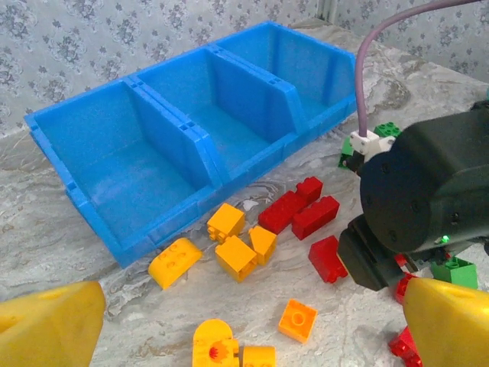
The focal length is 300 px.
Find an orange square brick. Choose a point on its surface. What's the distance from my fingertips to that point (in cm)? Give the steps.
Where the fingertips would meet: at (252, 296), depth: about 9.3 cm
Orange square brick: at (296, 324), depth: about 30.4 cm
Ahead = object depth - fingertip depth = 30.4 - 9.3 = 21.1 cm
Right of the fingertips: about 4.7 cm
Down from the fingertips: about 10.8 cm
Total distance = sqrt(ahead^2 + right^2 + down^2) = sqrt(21.1^2 + 4.7^2 + 10.8^2) = 24.2 cm
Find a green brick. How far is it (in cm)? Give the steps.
Location: (384, 130)
Opposite edges: (374, 129), (399, 129)
Size in pixels = 399 - 374 = 25 px
Actual size: about 4.0 cm
Distance = focal length * actual size / size in pixels = 300 * 4.0 / 25 = 48.0 cm
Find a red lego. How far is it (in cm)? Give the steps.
Location: (315, 217)
Opposite edges: (292, 231), (336, 202)
Size in pixels = sqrt((336 - 292)^2 + (231 - 202)^2) = 53 px
Actual size: about 6.9 cm
Distance = focal length * actual size / size in pixels = 300 * 6.9 / 53 = 39.1 cm
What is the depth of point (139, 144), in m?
0.520
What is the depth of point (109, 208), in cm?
43.1
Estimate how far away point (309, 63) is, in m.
0.537
